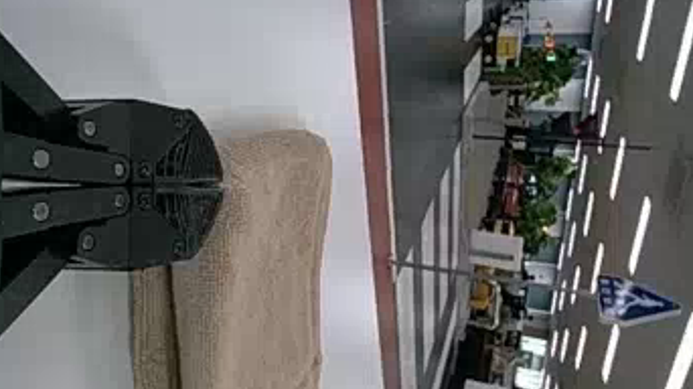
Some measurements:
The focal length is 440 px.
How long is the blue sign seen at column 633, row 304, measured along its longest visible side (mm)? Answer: I'd guess 459 mm.
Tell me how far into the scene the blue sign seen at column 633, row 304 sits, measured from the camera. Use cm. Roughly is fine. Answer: Maybe 292 cm.
